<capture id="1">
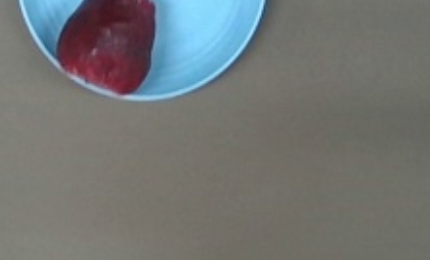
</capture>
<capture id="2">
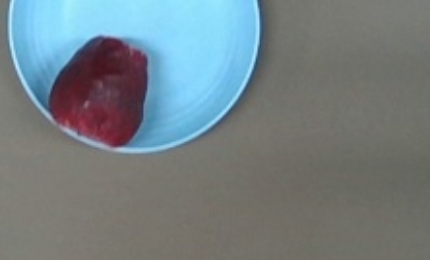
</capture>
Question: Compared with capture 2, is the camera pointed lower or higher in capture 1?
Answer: lower

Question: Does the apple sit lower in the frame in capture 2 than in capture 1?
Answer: yes

